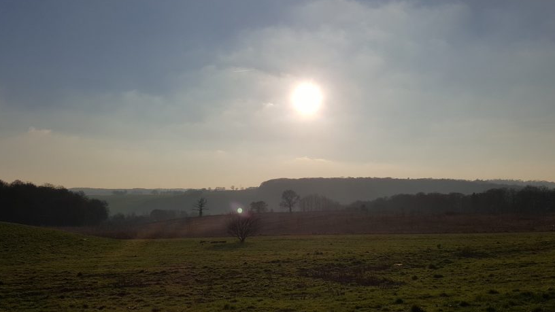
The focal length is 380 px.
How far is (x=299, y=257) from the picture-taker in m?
38.8

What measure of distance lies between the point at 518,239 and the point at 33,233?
61.9 meters

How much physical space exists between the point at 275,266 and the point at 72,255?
82.9 feet

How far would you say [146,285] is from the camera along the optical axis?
1061 inches

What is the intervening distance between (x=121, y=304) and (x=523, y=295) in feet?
67.4

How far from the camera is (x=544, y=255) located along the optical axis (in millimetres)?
31947

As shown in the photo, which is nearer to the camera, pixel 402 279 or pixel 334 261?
pixel 402 279

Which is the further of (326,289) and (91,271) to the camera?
(91,271)

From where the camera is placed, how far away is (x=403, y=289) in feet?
74.5

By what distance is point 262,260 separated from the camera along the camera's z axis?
37456mm

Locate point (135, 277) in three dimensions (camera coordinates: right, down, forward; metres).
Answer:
(-10.97, 9.44, 29.65)

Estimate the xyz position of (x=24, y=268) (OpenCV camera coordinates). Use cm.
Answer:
(-2181, 974, 3302)

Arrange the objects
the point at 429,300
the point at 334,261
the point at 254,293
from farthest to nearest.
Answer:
the point at 334,261, the point at 254,293, the point at 429,300

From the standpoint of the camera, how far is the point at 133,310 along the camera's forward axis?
20147mm

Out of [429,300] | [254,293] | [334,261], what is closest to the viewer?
[429,300]

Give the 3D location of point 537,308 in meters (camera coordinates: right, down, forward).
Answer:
(10.65, 6.24, 15.62)

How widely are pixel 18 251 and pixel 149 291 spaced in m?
26.1

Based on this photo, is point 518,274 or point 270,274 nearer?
point 518,274

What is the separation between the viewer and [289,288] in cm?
2469

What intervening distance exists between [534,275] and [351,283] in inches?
441

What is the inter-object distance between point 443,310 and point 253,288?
12.4 metres

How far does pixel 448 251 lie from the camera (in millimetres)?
38680

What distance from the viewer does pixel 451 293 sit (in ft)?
65.4
